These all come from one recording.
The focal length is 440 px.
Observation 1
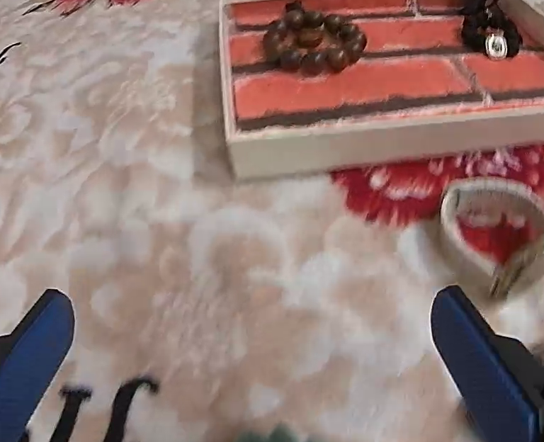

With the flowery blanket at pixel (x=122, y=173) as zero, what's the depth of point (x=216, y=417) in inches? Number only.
-4.0
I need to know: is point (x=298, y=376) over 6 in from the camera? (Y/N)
Y
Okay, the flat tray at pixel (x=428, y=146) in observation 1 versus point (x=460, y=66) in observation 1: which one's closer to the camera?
flat tray at pixel (x=428, y=146) in observation 1
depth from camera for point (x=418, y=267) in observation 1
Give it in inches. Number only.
9.1
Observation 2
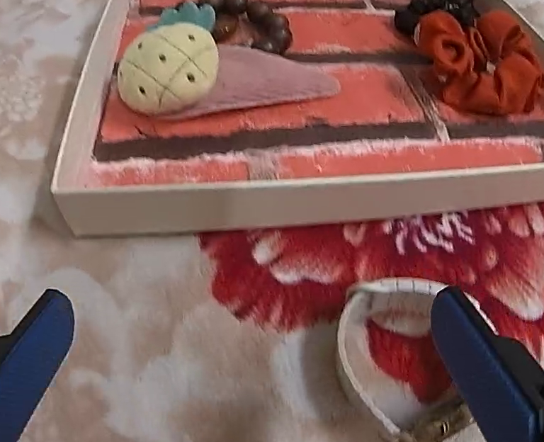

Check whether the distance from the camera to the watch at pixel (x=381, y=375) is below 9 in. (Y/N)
Y
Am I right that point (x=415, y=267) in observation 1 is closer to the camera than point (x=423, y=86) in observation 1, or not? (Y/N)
Y
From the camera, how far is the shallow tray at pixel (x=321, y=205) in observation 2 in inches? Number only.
7.6
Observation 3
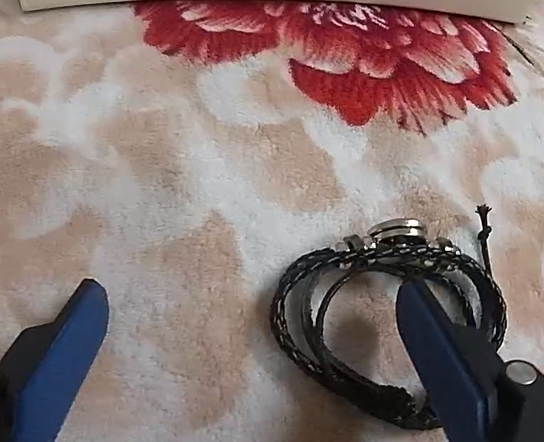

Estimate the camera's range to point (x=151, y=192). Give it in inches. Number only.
5.7
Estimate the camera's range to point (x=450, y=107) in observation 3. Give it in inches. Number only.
7.6
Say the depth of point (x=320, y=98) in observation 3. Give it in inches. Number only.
7.1
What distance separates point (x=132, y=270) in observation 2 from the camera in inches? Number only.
7.6
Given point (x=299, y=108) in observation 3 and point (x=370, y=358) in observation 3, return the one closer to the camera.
point (x=370, y=358) in observation 3
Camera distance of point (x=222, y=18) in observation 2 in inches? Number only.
11.7
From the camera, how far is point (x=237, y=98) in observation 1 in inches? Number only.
13.2
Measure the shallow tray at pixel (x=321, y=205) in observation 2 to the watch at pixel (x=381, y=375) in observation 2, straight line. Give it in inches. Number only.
3.1
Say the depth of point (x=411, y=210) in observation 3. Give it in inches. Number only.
6.1
